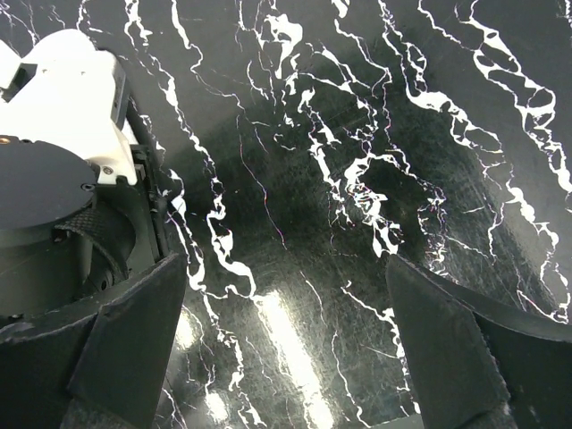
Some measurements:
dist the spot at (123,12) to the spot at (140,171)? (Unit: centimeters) 23.5
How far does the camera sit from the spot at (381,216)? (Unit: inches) 11.6
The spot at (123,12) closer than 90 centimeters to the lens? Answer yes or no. Yes
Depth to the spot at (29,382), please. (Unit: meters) 0.060
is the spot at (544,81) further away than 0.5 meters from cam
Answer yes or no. No
